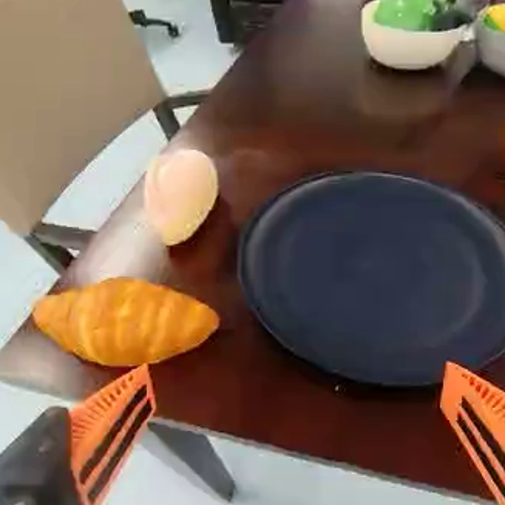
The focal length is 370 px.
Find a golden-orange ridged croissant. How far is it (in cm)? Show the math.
Pixel: (116, 321)
Edges: (36, 321), (218, 321)
Apparent span = 218 - 36 = 182 px
True span ≈ 13.9 cm
Distance = focal length · true span / apparent span = 370 · 13.9 / 182 = 28.3 cm
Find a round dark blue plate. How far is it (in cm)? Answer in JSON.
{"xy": [383, 277], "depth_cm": 33.3}
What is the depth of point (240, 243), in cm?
34.0
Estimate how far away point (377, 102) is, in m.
0.528
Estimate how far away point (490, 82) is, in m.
0.565
